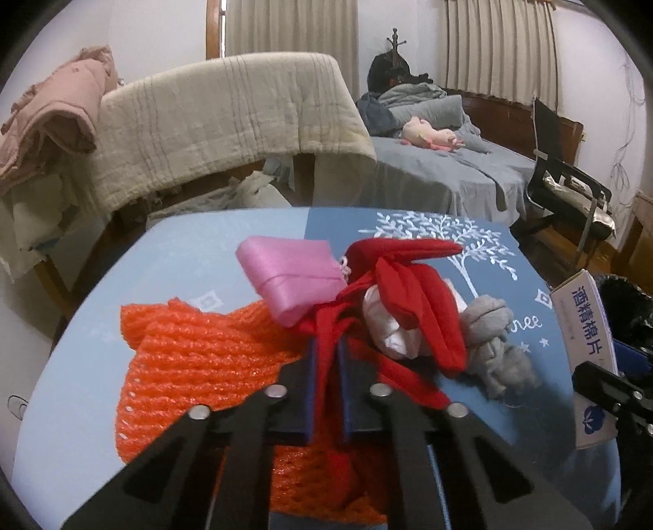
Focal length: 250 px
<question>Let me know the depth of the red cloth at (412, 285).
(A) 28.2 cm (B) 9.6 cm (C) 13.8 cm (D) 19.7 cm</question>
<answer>C</answer>
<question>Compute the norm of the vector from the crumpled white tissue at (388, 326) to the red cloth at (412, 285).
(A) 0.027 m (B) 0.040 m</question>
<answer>A</answer>
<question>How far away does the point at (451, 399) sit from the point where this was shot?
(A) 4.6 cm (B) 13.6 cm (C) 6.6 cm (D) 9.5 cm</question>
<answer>B</answer>
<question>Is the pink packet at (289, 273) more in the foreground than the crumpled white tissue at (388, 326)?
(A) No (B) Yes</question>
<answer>B</answer>
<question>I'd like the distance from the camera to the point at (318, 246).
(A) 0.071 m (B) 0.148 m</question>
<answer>B</answer>
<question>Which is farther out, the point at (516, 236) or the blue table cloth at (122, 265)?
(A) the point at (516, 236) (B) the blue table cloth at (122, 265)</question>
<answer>A</answer>
